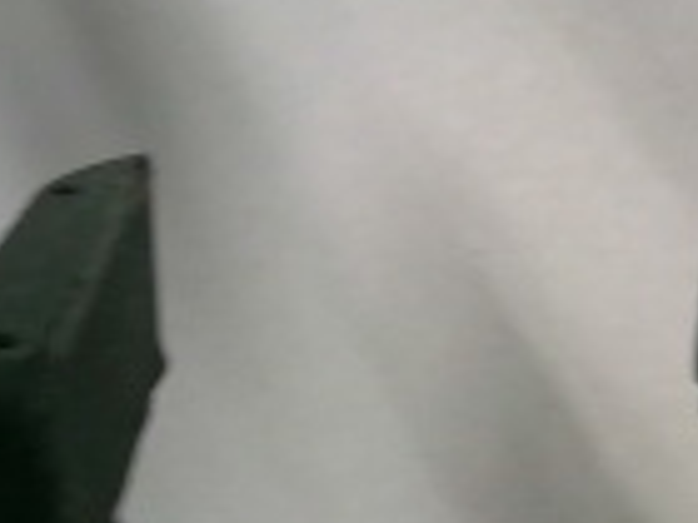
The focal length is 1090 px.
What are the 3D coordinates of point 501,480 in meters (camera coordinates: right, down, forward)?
(0.020, 0.028, 0.145)

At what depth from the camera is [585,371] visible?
5.92 inches

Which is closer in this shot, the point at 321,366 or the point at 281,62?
the point at 321,366

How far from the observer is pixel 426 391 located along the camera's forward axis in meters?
0.151

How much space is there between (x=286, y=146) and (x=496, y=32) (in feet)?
0.129

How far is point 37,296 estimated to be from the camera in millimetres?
77

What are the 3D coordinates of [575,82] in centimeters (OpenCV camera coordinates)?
(3.6, -2.8, 16.9)

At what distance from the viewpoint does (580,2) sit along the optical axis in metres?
0.176

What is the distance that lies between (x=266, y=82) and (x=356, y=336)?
0.046 meters

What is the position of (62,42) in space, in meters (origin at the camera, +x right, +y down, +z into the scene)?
(-0.048, -0.037, 0.179)

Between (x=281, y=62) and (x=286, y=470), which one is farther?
(x=281, y=62)

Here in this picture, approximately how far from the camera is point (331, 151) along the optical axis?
16.7 centimetres

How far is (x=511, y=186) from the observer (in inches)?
6.40

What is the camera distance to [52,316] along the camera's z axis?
0.244 ft

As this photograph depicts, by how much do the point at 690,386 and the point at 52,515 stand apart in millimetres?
101

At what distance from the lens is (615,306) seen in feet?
0.505

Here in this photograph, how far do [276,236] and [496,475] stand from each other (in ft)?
0.153

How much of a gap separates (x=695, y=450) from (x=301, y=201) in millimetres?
65

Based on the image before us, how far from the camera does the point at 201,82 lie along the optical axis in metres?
0.174

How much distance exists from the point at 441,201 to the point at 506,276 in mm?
15
